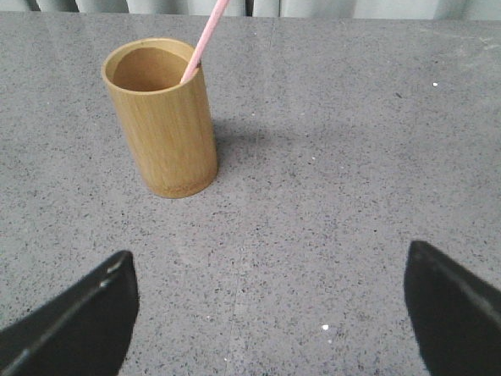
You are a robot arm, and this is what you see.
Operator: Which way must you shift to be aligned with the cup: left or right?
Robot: left
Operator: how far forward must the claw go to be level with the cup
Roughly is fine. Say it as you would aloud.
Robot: twenty-two centimetres
